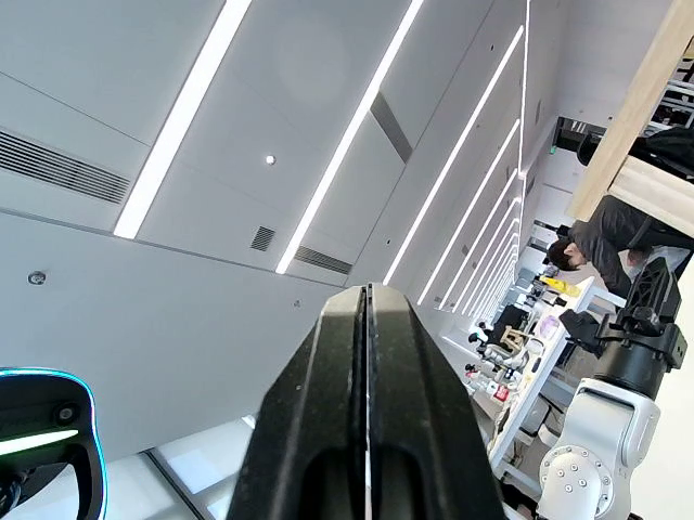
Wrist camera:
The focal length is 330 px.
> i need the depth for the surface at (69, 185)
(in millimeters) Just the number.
1350
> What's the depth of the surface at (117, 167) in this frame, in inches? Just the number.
57.0
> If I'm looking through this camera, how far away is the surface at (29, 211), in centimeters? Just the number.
129.2
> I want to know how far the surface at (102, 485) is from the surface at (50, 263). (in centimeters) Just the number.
173.4
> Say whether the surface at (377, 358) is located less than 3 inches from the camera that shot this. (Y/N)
Y.
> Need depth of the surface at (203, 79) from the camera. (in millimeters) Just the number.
1524
